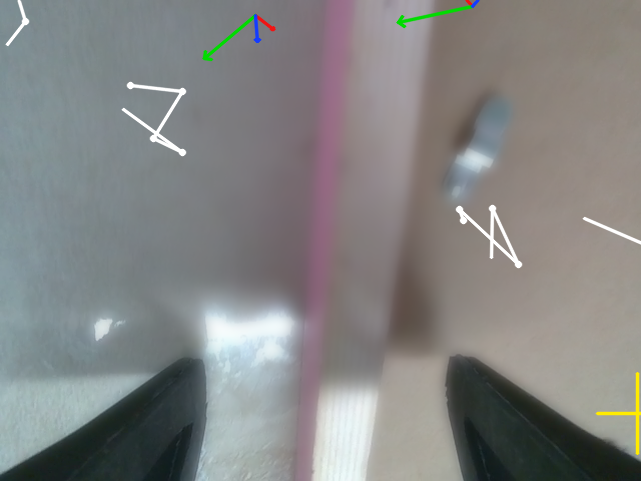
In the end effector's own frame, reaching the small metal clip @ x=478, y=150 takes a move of four centimetres to the right, five centimetres up and three centimetres forward.
